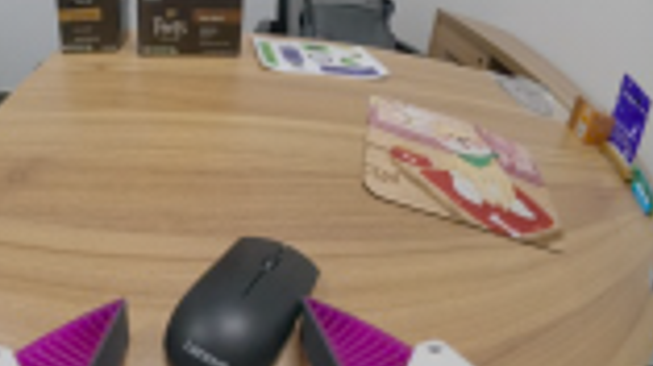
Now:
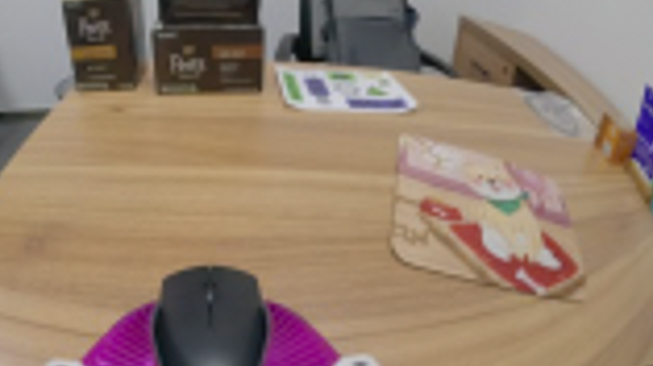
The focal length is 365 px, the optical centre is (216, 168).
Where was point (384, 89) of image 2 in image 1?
[357, 60]
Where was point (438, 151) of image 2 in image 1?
[408, 111]
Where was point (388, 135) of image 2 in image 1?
[360, 95]
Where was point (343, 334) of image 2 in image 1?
[321, 253]
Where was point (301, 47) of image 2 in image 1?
[278, 29]
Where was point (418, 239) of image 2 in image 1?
[388, 177]
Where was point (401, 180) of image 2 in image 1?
[371, 130]
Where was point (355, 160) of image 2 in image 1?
[327, 112]
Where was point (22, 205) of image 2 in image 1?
[6, 145]
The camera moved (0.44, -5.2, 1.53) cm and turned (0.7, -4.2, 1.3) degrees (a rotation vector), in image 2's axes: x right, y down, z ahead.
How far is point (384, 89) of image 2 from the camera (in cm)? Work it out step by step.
Same point in image 1: (357, 60)
Lens distortion: too large to triangulate
Estimated depth: about 50.5 cm
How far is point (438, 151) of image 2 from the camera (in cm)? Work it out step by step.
Same point in image 1: (408, 111)
Lens distortion: too large to triangulate
Estimated depth: about 37.6 cm
